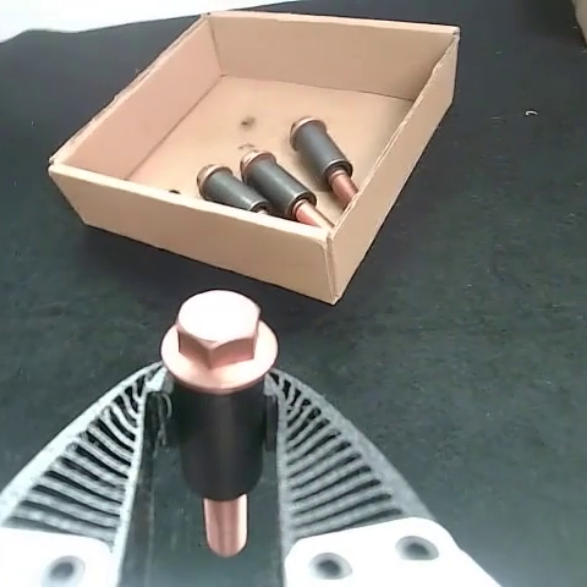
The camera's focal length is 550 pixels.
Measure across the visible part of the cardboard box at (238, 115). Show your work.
Actual size ≈ 15.6 cm
Endpoints: (133, 82), (410, 171)
Size in pixels = √((410 - 133)² + (171 - 82)²) = 291 px
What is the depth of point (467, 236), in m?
0.243
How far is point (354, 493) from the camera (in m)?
0.092
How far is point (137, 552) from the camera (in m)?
0.084
